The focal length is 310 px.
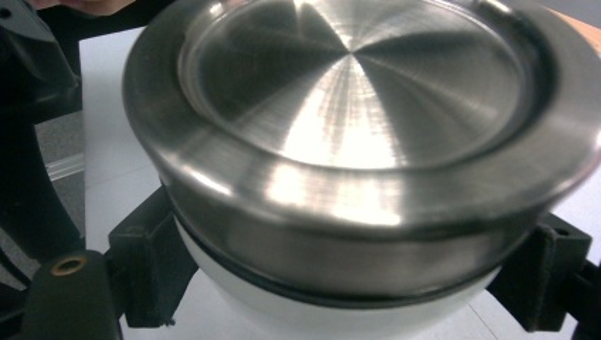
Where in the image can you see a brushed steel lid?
(355, 119)

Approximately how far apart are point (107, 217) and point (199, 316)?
0.347ft

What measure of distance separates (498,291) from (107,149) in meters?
0.290

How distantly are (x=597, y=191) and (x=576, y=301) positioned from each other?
214 millimetres

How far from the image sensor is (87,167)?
25.2 cm

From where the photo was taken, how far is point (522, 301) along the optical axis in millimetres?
74

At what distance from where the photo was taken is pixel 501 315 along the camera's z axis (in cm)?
17.0

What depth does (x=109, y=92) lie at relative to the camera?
314 mm

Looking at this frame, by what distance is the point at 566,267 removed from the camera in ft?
0.217

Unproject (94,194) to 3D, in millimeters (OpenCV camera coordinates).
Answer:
(-158, 19, 235)

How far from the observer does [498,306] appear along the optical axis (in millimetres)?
172

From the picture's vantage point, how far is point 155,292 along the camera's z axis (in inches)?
2.64

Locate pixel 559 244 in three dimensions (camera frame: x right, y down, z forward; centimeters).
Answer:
(5.4, 1.6, 6.4)

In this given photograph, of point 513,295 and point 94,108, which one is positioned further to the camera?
point 94,108

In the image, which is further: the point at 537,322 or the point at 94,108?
the point at 94,108

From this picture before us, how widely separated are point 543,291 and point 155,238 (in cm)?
8.6

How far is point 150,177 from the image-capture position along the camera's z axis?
0.243m

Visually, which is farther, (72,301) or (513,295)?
(513,295)
